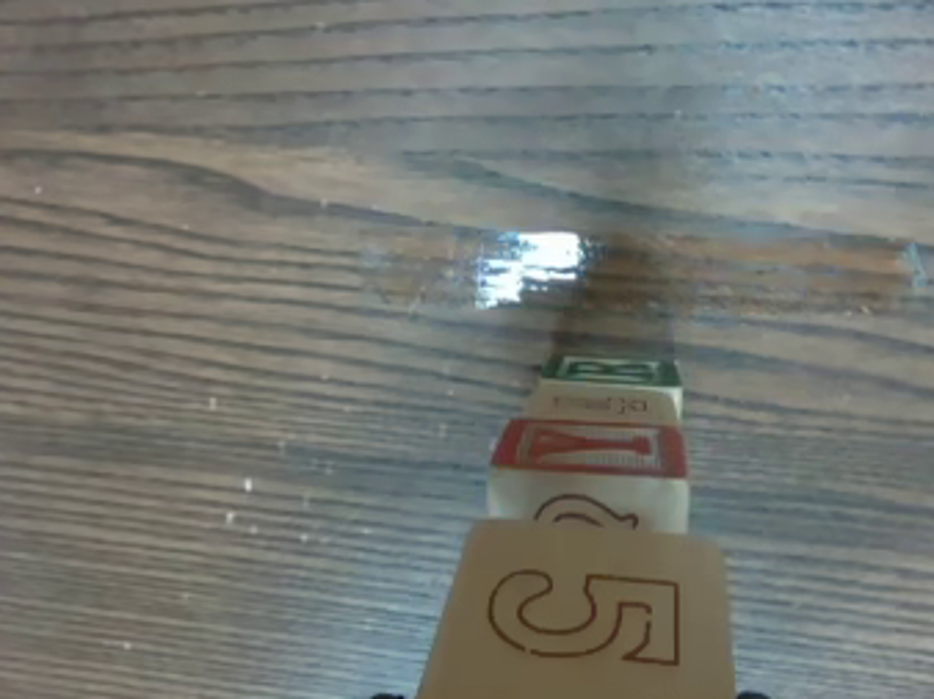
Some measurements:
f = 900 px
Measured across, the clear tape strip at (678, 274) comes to 0.018m.
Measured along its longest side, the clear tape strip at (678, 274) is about 0.130m.
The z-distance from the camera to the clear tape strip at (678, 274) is 0.210m.
